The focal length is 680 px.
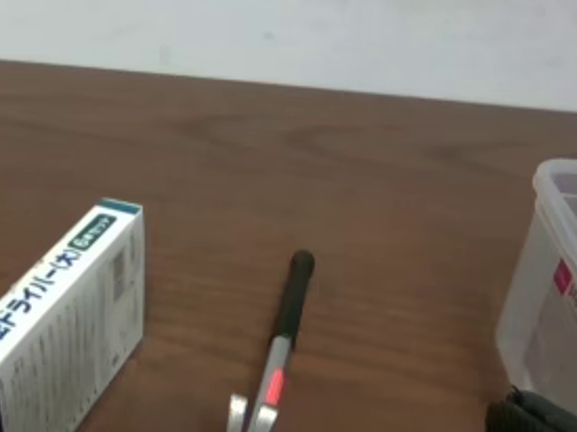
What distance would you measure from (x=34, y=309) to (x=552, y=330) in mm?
210

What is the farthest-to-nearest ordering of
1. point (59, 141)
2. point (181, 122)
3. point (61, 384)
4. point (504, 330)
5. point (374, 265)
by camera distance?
point (181, 122)
point (59, 141)
point (374, 265)
point (504, 330)
point (61, 384)

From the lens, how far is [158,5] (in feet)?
1.853

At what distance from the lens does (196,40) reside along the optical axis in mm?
585

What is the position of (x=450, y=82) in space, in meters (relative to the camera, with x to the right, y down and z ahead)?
(0.135, -0.115, 0.622)

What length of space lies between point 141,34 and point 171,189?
0.643 feet

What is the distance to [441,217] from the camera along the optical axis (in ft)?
1.566

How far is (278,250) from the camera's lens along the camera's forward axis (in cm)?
41.7

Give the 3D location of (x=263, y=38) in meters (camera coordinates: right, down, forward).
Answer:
(-0.023, -0.152, 0.587)

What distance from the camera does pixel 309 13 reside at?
577 mm

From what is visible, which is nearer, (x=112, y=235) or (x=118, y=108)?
(x=112, y=235)

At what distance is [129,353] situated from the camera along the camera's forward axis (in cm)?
32.4

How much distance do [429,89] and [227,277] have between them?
0.318 meters

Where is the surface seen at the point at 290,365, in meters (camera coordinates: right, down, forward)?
(-0.001, 0.073, 0.343)

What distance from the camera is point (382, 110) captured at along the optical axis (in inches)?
23.81

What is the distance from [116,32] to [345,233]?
284mm

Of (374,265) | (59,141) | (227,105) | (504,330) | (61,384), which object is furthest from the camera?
(227,105)

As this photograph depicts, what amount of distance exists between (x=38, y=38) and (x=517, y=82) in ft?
1.367

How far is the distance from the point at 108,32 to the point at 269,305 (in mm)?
324

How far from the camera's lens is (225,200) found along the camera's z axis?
0.453 m

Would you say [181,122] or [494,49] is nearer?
[181,122]

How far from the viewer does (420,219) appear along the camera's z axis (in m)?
0.471

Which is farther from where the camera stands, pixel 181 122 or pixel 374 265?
pixel 181 122
